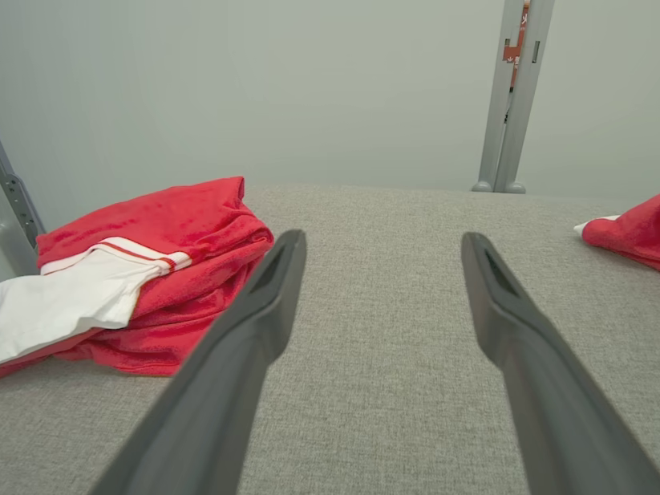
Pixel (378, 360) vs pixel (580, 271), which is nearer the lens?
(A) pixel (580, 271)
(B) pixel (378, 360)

B

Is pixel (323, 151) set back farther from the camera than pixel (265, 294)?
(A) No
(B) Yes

B

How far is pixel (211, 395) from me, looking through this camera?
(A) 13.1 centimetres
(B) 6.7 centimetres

B

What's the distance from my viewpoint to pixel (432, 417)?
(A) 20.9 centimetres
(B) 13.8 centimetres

A

